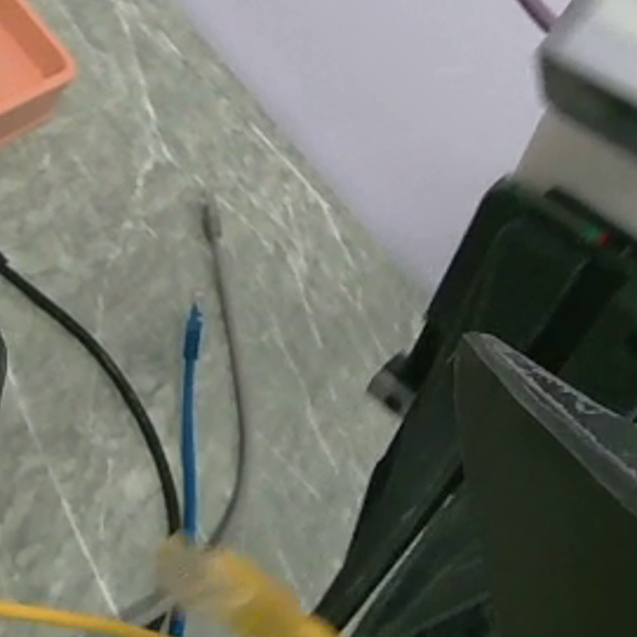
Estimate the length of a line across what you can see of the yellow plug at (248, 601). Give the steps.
Physical size ≈ 1.1 cm
Edges: (234, 631), (264, 572)
Size in the image = √((264 − 234)² + (631 − 572)²) = 66 px
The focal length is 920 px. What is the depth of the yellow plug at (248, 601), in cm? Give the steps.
Distance from the camera = focal length × physical size ÷ size in the image = 920 × 1.1 ÷ 66 = 15.3 cm
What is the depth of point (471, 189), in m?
0.845
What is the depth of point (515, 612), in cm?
11.2
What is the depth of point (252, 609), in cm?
16.0
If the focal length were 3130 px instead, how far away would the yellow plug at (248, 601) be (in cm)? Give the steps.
Distance from the camera = focal length × physical size ÷ size in the image = 3130 × 1.1 ÷ 66 = 52.2 cm
